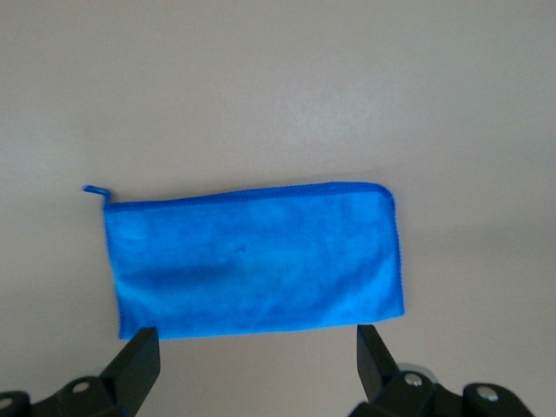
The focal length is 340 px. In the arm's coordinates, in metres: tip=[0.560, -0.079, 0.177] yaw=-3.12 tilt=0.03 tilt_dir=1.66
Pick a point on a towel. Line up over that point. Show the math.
Towel: pixel (256, 261)
Spot straight below the gripper: (267, 243)
Gap right in the picture ~ -0.011 m
Gap up in the picture ~ -0.019 m
Picture right, in the arm's axes = (cos(yaw), sin(yaw)) = (cos(-3.12), sin(-3.12)) = (-1.000, -0.022)
Picture up, in the arm's axes = (-sin(yaw), cos(yaw)) = (0.022, -1.000)
Move = gap right * picture right + gap up * picture up = -0.011 * (-1.000, -0.022) + (-0.019) * (0.022, -1.000) = (0.011, 0.019) m
Goal = tip + move = (0.560, -0.079) + (0.011, 0.019) = (0.571, -0.060) m
Distance to move = sqrt(0.011**2 + 0.019**2) = 0.022 m
Already lined up (within 0.02 m)? 0.022 >= 0.02, so no
